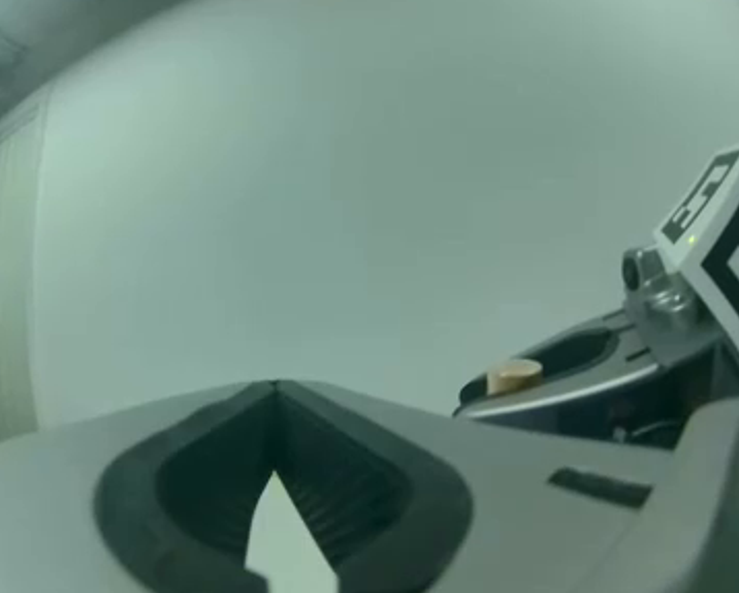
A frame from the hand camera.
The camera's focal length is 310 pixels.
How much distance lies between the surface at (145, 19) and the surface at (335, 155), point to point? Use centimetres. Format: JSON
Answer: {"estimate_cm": 61.7}
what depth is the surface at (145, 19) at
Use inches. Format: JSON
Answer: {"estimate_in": 16.3}
